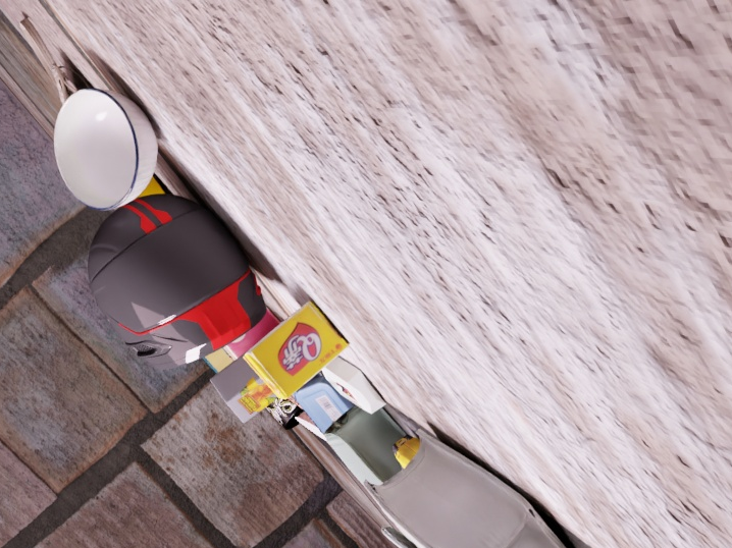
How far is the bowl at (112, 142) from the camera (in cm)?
94.1
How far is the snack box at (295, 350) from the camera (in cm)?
94.5
